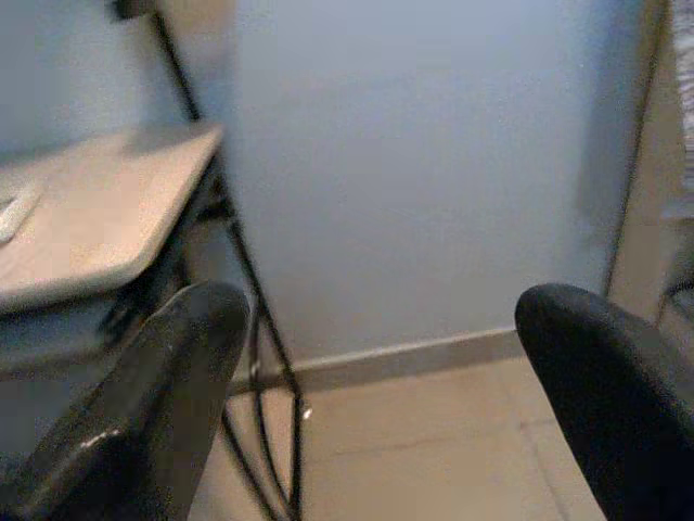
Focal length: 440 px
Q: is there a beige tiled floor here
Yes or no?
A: yes
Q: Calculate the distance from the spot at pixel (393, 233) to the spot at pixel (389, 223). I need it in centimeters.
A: 2.5 centimeters
